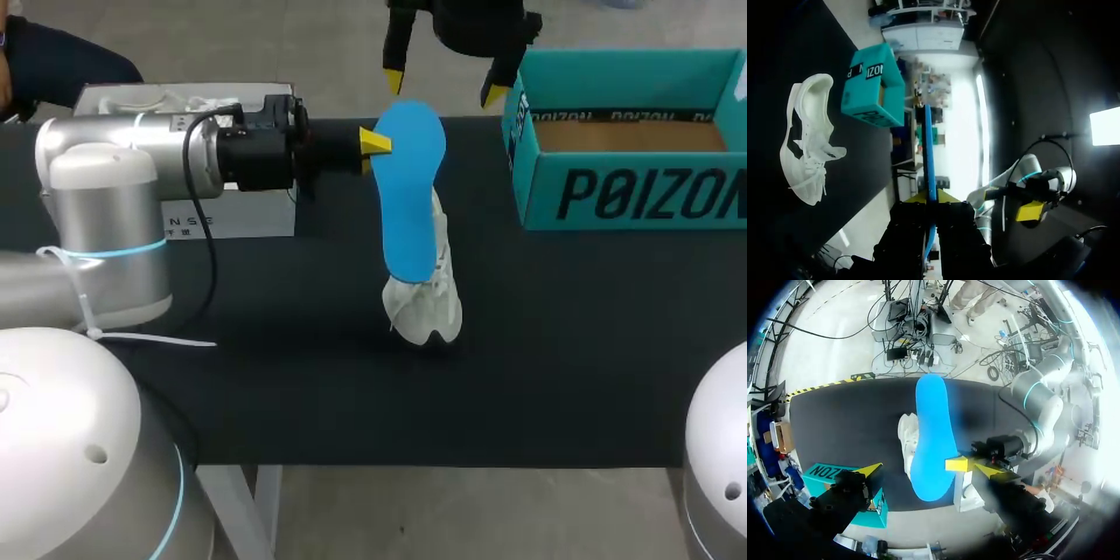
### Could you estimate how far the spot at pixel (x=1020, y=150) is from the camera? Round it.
In this image, the depth of the spot at pixel (x=1020, y=150) is roughly 8 feet.

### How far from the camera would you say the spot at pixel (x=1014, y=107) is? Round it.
The range from the camera to the spot at pixel (x=1014, y=107) is 8 feet.

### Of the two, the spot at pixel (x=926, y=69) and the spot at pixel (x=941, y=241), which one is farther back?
Between the spot at pixel (x=926, y=69) and the spot at pixel (x=941, y=241), the object deeper in the scene is the spot at pixel (x=926, y=69).

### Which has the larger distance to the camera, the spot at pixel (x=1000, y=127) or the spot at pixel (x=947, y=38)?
Of the spot at pixel (x=1000, y=127) and the spot at pixel (x=947, y=38), the one sitting further away is the spot at pixel (x=1000, y=127).

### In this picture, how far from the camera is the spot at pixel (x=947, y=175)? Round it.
The spot at pixel (x=947, y=175) has a depth from the camera of 10 feet.

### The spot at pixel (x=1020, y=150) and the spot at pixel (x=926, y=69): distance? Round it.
The segment joining the spot at pixel (x=1020, y=150) and the spot at pixel (x=926, y=69) has a length of 11 feet.

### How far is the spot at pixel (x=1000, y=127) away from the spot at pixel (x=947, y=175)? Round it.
In the real scene, the spot at pixel (x=1000, y=127) and the spot at pixel (x=947, y=175) are separated by 6 feet, point to point.

